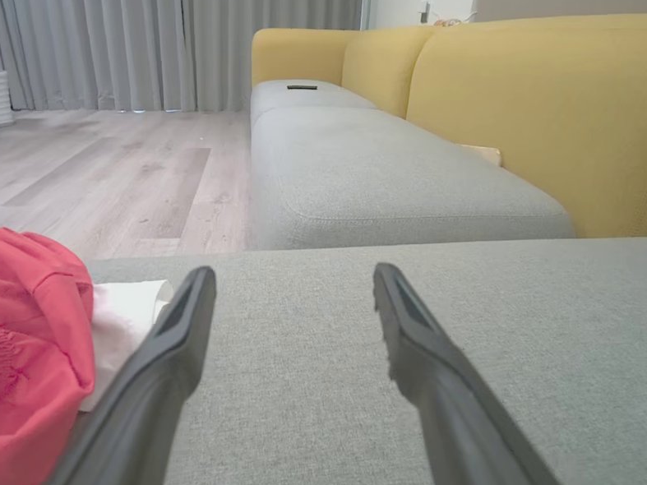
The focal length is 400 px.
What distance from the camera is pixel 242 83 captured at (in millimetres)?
3573

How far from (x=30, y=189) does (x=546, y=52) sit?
1893 millimetres

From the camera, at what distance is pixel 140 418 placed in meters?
0.063

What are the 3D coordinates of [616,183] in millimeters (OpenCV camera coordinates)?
(519, -104, 737)

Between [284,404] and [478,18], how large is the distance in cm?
196.2

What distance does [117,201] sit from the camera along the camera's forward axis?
1552mm

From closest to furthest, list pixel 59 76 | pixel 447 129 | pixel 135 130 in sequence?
pixel 447 129 → pixel 135 130 → pixel 59 76

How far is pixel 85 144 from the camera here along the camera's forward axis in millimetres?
2341

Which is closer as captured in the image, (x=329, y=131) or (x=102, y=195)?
(x=329, y=131)

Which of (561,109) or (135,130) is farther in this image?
(135,130)

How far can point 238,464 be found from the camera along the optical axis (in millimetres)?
220

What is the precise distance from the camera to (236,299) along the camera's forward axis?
14.15 inches

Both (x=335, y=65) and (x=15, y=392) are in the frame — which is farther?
(x=335, y=65)

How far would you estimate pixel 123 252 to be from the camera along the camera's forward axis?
119.1cm

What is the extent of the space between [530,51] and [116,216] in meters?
1.377

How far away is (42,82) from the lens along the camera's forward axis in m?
3.278

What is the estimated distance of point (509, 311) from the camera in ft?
1.191

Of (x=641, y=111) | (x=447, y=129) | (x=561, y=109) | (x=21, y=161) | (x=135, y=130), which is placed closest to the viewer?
(x=641, y=111)

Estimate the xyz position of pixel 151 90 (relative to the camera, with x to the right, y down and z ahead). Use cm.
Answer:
(-153.7, -136.2, 346.3)

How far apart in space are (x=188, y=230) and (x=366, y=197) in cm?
85.0

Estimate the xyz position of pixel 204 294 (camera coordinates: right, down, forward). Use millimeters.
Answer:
(-28, 12, 94)

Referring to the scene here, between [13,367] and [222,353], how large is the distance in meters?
0.133

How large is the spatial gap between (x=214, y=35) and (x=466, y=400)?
12.779 ft
